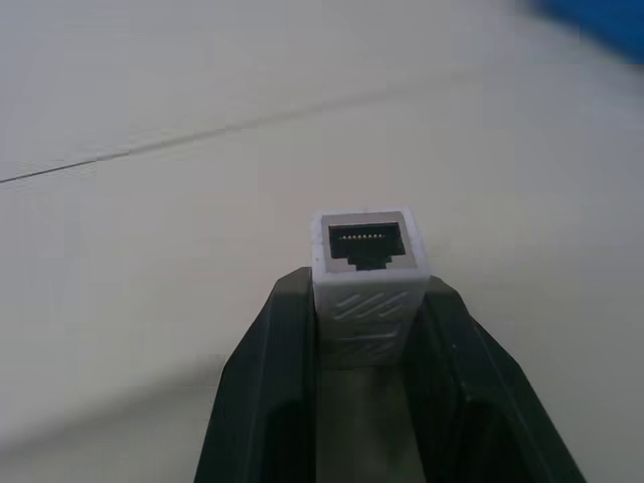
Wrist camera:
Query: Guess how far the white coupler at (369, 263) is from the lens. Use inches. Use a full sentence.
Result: The camera is separated from the white coupler at (369, 263) by 2.8in.
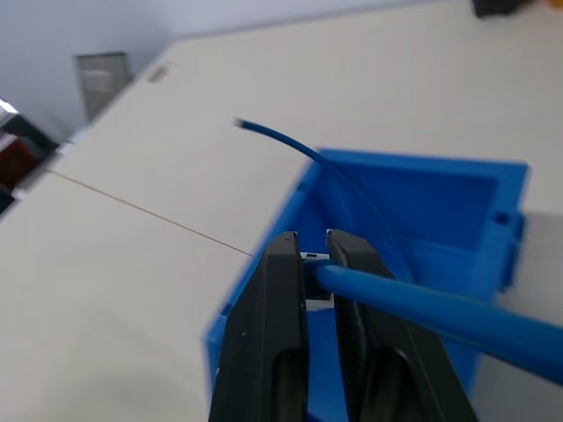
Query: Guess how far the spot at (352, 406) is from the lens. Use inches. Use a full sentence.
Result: The camera is separated from the spot at (352, 406) by 2.8in.
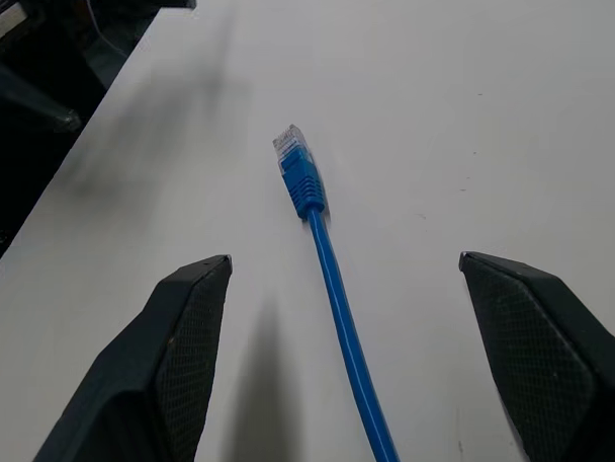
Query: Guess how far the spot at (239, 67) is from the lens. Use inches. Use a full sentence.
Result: The camera is separated from the spot at (239, 67) by 9.5in.
